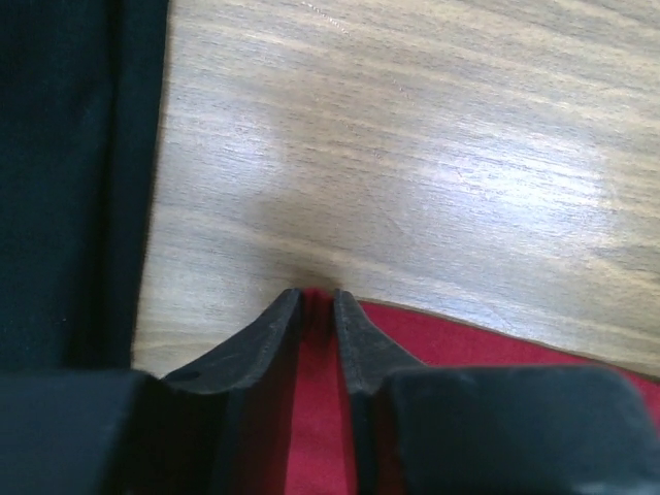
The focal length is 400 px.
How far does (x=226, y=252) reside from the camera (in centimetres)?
14.6

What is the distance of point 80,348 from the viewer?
127 millimetres

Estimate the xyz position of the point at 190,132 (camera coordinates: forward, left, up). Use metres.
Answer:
(0.134, 0.047, 0.040)

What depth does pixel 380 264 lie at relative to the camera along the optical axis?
15.0cm

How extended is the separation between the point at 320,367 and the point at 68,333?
83mm

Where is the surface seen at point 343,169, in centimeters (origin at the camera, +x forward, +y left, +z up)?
(14.0, -0.4, 2.9)

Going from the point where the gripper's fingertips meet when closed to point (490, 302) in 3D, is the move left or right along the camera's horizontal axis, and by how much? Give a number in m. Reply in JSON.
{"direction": "right", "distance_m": 0.067}

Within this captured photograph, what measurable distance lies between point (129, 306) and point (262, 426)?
0.096 m

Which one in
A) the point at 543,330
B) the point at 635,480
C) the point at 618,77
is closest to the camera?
the point at 635,480

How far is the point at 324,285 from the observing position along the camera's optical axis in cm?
15.1

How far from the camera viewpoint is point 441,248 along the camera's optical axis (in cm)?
14.9

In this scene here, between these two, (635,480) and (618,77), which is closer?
(635,480)

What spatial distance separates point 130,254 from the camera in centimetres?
13.7

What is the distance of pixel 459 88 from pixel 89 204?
0.124 metres

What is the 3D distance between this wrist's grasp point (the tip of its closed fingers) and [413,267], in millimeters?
37

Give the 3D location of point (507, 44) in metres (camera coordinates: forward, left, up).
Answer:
(0.132, -0.058, 0.069)

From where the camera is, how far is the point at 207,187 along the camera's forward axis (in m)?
0.139

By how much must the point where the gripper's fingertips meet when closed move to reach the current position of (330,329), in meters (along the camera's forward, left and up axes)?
(0.000, -0.005, -0.012)

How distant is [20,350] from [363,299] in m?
0.111

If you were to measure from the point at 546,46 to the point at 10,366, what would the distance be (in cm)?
19.7

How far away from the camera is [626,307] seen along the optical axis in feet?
0.525

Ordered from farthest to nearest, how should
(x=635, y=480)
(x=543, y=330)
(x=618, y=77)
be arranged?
1. (x=543, y=330)
2. (x=618, y=77)
3. (x=635, y=480)

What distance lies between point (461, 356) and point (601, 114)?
0.101 metres

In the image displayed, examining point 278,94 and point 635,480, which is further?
point 278,94

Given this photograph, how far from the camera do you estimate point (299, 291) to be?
0.143 metres

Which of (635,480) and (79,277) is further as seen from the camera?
(79,277)

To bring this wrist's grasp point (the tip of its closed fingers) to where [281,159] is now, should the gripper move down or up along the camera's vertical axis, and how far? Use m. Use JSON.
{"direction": "up", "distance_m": 0.048}
